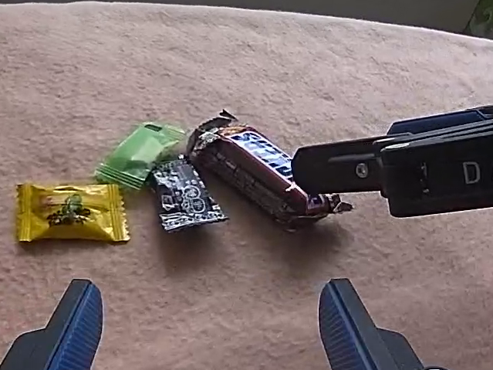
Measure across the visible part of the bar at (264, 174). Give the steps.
True size ~ 7.6 cm
Edges: (196, 129), (326, 216)
Size in pixels = sqrt((326 - 196)**2 + (216 - 129)**2) = 156 px
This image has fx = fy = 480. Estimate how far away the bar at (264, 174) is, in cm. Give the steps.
Distance from the camera = focal length * true size / size in pixels = 480 * 7.6 / 156 = 23.4 cm
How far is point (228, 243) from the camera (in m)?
0.205
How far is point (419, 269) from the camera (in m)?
0.212
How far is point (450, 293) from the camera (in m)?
0.204
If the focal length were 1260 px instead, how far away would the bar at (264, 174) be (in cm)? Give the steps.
Distance from the camera = focal length * true size / size in pixels = 1260 * 7.6 / 156 = 61.4 cm
